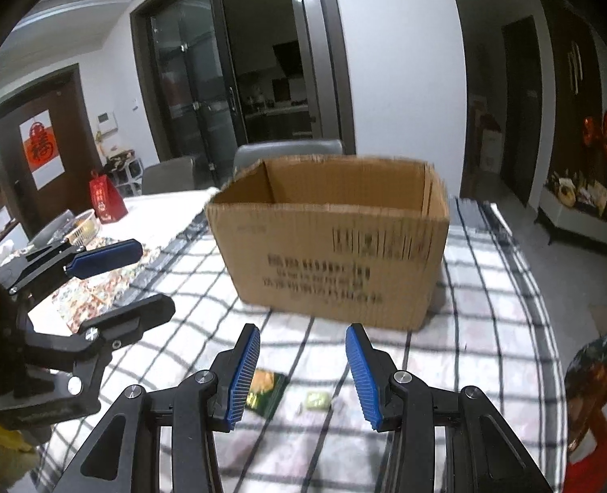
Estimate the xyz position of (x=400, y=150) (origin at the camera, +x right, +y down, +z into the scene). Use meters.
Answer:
(0.506, -0.509, 1.169)

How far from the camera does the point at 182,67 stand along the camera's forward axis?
1.306 metres

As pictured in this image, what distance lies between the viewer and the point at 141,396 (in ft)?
0.190

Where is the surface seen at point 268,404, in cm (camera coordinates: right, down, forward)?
(-3.4, 15.2, 20.4)

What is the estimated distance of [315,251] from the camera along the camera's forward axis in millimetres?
224

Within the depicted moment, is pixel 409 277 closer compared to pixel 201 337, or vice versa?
pixel 409 277

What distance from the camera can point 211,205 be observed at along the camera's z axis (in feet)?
0.780

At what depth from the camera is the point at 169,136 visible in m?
1.712

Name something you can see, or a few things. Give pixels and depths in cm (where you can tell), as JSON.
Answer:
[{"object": "small basket", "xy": [83, 225]}, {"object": "red gift bag", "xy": [105, 199], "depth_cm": 68.1}, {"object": "green snack packet", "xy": [269, 394], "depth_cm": 21.1}, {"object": "checked tablecloth", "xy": [481, 308], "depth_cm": 25.6}, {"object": "open cardboard box", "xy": [331, 243], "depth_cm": 21.1}, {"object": "floor", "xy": [574, 267]}]

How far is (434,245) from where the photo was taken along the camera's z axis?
6.96 inches

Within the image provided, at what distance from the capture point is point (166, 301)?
0.111 m

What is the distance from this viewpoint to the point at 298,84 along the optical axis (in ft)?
10.298

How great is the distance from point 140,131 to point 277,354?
2.215m

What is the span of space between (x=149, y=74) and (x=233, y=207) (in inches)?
82.19

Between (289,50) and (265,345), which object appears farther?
(289,50)

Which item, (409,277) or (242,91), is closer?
(409,277)

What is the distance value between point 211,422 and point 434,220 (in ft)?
0.592

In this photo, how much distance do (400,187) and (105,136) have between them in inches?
99.40
